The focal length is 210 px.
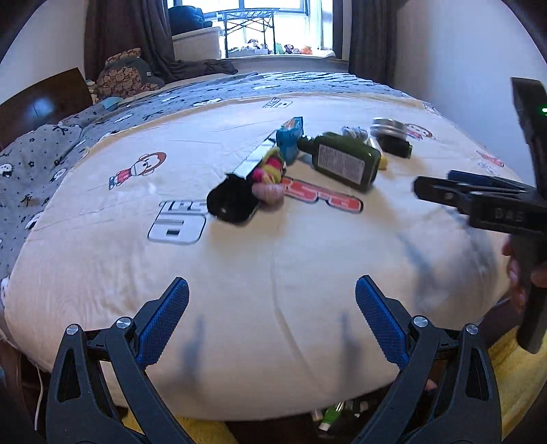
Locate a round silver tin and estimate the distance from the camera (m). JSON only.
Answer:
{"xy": [389, 128], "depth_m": 0.275}

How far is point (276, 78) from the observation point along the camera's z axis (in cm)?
82.1

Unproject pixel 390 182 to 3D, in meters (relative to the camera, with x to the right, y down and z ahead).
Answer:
(0.147, -0.047, 0.233)

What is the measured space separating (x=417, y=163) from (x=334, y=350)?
30.2cm

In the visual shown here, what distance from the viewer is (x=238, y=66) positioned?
1295mm

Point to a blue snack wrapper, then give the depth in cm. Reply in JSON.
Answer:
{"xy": [290, 138], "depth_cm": 23.8}

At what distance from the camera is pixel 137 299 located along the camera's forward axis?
0.467ft

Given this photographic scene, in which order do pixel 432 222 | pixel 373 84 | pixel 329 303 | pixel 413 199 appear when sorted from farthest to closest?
pixel 373 84 > pixel 413 199 > pixel 432 222 > pixel 329 303

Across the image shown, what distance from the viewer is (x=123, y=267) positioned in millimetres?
162

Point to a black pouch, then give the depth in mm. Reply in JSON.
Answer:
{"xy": [232, 202], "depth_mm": 189}

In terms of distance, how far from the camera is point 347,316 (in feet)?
0.434

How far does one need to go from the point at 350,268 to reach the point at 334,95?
58.2 centimetres

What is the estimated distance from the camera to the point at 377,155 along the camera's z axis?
7.81 inches

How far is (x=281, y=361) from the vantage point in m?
0.117

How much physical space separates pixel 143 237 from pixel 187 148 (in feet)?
0.669

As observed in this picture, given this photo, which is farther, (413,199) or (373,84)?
(373,84)

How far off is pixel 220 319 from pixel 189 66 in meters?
1.670

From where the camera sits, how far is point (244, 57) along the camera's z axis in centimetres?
125.4

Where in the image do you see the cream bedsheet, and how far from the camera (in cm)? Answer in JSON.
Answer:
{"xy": [307, 273], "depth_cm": 15.5}

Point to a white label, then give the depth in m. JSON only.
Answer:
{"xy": [342, 161], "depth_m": 0.221}

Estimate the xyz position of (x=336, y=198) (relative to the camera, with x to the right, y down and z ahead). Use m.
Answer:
(0.066, -0.023, 0.215)

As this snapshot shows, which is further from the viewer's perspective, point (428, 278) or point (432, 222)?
point (432, 222)
